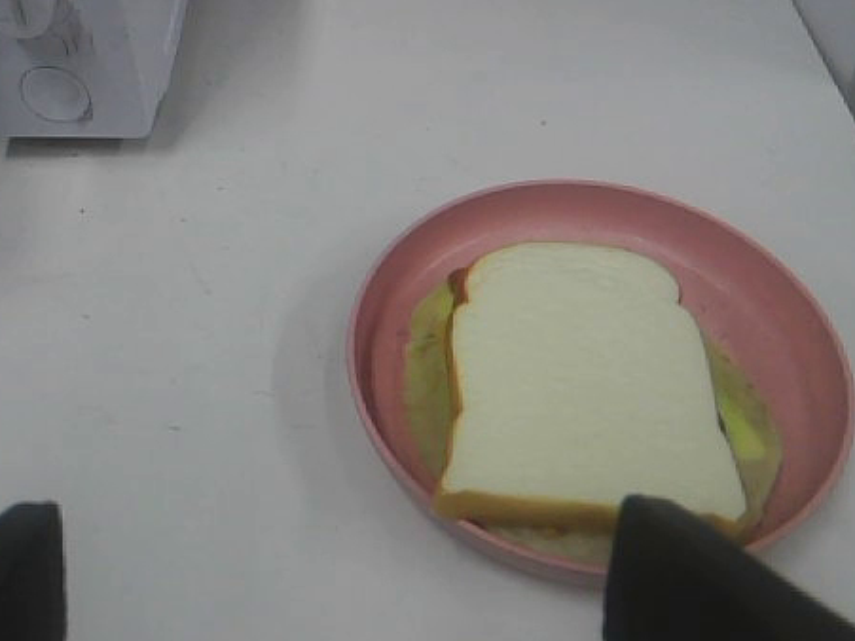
Prompt: Project the fingertip-to-pink plate at (x=745, y=300) vector onto the approach axis: how long is it? Round it.
Response: 31 centimetres

Prompt: What tool-frame translation puts the tip on the round button at (x=55, y=93)? Round it.
Response: left 14 centimetres, up 1 centimetre and forward 41 centimetres

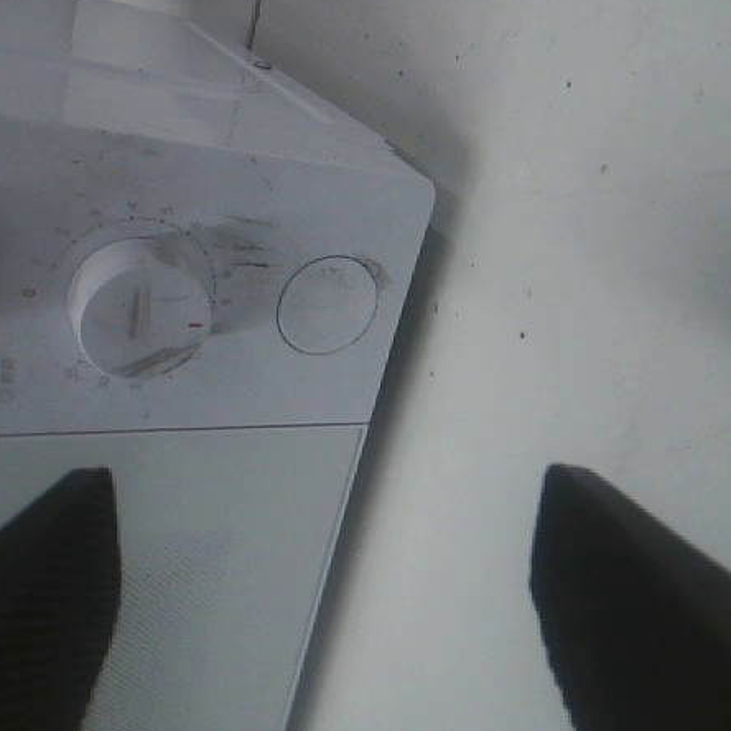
Prompt: Project the fingertip-to-round button at (x=328, y=305) vector onto the approach axis: how long is it? Round it.
Response: 15 centimetres

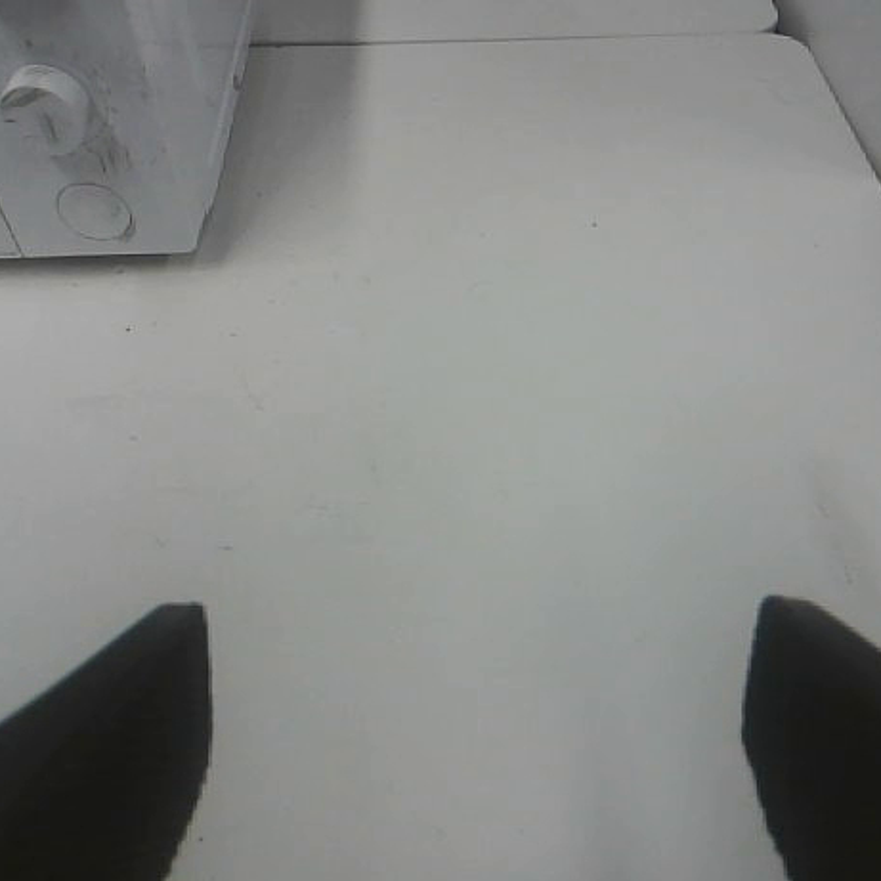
Prompt: Project the fingertip-to-microwave at (x=39, y=128) vector onto the approach axis: how long is it? Round it.
Response: 36 centimetres

